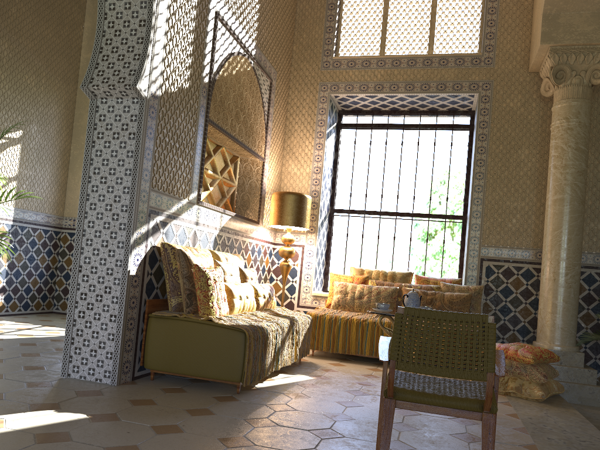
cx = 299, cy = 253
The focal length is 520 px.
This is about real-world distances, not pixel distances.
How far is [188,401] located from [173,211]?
94.2 inches

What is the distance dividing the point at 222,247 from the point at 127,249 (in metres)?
2.51

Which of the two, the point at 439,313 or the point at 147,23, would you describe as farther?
the point at 147,23

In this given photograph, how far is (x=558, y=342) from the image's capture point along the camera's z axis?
8.12 metres

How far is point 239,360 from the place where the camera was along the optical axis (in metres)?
5.55

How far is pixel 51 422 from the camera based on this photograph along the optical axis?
4.15 m

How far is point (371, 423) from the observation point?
4.94 m

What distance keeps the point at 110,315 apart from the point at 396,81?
7.08 m

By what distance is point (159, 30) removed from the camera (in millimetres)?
5819

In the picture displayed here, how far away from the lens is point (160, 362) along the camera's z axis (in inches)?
228

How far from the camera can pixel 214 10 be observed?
7.06 metres

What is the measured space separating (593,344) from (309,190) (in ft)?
18.9

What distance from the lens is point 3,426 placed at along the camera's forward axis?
394 centimetres

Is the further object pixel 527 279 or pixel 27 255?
pixel 27 255

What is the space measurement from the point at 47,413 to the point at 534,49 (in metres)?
8.97

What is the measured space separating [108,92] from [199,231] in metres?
2.21

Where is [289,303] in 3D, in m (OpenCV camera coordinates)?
(-0.20, 0.97, 10.25)

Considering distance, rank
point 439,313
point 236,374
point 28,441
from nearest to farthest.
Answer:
1. point 439,313
2. point 28,441
3. point 236,374

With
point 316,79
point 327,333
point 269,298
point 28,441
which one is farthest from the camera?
point 316,79

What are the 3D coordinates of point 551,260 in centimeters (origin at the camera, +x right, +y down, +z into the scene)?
(401, 10, 827)

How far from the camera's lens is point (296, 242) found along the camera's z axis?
10.3m

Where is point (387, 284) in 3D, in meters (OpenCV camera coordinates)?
(1.56, 0.55, 9.30)

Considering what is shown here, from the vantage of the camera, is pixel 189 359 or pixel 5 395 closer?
pixel 5 395
